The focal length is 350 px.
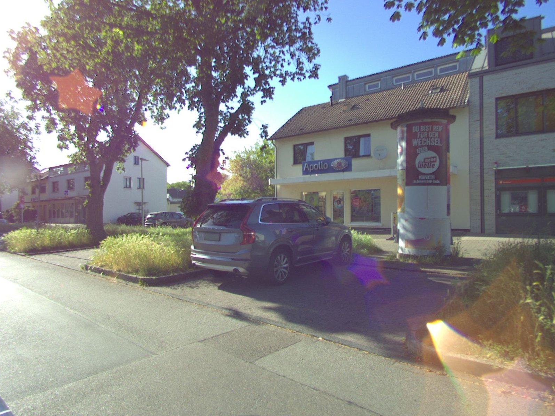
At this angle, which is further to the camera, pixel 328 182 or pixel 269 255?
pixel 328 182

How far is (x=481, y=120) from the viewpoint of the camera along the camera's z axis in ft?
56.0

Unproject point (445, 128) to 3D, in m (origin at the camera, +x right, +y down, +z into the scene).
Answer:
(4.48, -2.07, 9.65)

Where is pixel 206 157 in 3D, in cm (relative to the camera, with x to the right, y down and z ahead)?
(-198, -136, 945)

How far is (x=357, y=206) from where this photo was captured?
20842 mm

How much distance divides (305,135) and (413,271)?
50.2 feet

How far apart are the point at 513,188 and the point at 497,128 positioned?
111 inches

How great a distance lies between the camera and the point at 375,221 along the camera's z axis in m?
19.8

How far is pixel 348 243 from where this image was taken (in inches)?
374

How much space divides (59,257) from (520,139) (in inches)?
754

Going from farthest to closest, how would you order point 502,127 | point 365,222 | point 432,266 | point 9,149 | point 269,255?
1. point 9,149
2. point 365,222
3. point 502,127
4. point 432,266
5. point 269,255

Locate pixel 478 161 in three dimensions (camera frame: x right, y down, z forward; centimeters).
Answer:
(939, -212, 1704)

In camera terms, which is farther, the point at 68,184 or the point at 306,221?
the point at 68,184

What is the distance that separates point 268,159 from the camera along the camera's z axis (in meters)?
51.2

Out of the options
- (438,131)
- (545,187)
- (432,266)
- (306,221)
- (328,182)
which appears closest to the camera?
(306,221)

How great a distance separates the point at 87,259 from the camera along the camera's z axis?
1041 cm

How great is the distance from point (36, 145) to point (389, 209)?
32.1 m

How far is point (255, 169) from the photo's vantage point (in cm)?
5026

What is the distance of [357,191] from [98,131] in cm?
1415

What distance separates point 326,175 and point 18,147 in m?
28.7

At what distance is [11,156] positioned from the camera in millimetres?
29310

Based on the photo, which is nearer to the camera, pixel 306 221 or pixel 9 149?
pixel 306 221

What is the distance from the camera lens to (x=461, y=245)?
995 cm
